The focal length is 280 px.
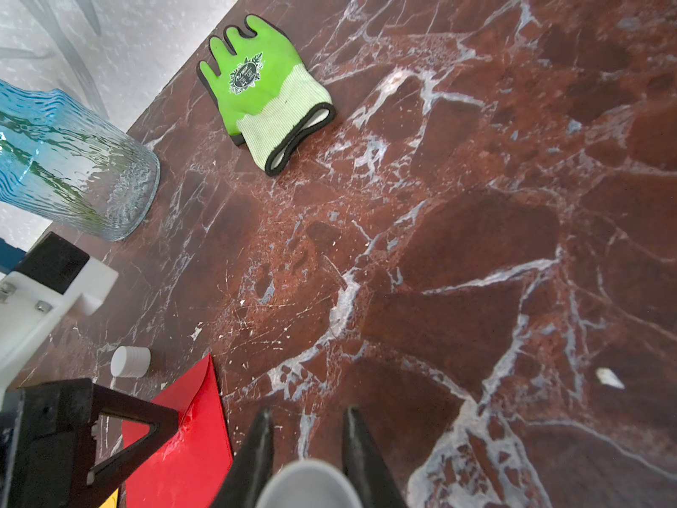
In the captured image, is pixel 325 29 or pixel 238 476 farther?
pixel 325 29

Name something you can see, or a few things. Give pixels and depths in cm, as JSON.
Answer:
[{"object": "glue stick", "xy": [306, 484], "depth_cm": 6.3}, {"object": "loose white cap", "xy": [129, 361], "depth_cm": 22.2}]

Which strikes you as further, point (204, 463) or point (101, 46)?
point (101, 46)

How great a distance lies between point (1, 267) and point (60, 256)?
0.087 ft

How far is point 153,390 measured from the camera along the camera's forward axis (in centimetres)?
22.5

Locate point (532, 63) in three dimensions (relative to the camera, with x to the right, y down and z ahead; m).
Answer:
(0.109, -0.101, 0.178)

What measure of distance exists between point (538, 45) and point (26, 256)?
312 mm

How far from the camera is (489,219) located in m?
0.160

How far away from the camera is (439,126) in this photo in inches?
7.48

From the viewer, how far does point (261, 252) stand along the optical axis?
222mm

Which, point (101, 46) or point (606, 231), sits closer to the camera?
point (606, 231)

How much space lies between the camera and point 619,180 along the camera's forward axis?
0.143m

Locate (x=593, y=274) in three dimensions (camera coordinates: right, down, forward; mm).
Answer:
(107, 8, 135)

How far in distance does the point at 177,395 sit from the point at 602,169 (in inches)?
11.34

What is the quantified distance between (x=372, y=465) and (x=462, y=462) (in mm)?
87

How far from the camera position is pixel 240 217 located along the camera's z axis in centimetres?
24.6

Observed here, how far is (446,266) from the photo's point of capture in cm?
16.1

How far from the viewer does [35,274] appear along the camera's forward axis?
0.461ft
